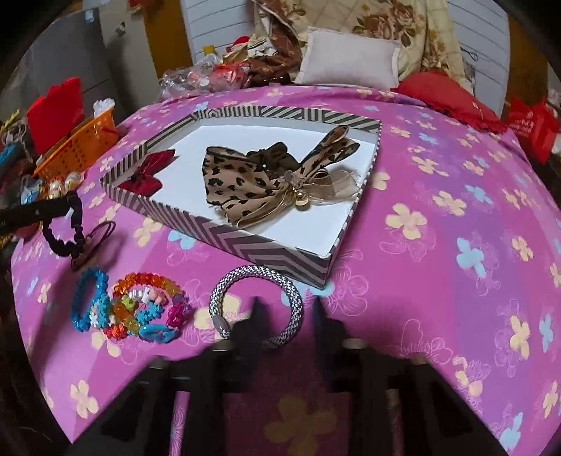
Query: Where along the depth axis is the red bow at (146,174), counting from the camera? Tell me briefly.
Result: Along the camera's viewing axis, the red bow at (146,174) is 24.5 centimeters out.
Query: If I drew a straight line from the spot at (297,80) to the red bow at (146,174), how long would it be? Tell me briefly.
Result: The distance separating the spot at (297,80) and the red bow at (146,174) is roughly 76.5 centimeters.
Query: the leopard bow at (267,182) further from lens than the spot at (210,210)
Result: No
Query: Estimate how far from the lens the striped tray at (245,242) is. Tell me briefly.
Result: In this image, the depth of the striped tray at (245,242) is roughly 13.0 centimeters.
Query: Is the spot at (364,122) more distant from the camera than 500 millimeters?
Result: No
